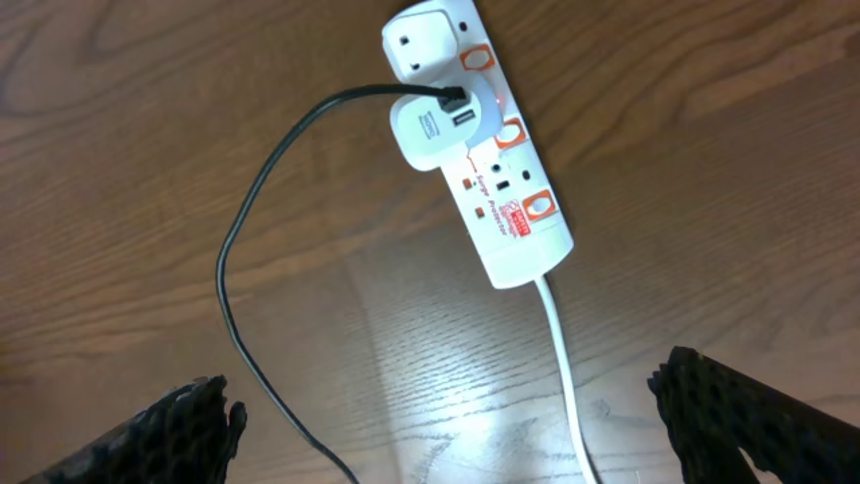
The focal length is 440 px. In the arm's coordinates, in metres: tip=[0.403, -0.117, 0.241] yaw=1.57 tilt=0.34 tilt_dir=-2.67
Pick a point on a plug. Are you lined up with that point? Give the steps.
Plug: at (440, 125)
Going straight down, the gripper lands at: (478, 249)
Error right in the image ≈ -0.023 m
Error up in the image ≈ 0.084 m
Image right, in the arm's axes = (cos(yaw), sin(yaw)) = (cos(1.57), sin(1.57)) = (0.001, 1.000)
Image up, in the arm's axes = (-sin(yaw), cos(yaw)) = (-1.000, 0.001)
Move = error right × image right + error up × image up = -0.023 × (0.001, 1.000) + 0.084 × (-1.000, 0.001) = (-0.084, -0.023) m
Goal = tip + move = (0.403, -0.117) + (-0.084, -0.023) = (0.319, -0.140) m
Distance to move = √((-0.084)² + (-0.023)²) = 0.087 m
Lined up (within 0.02 m)? 0.087 ≥ 0.02, so no
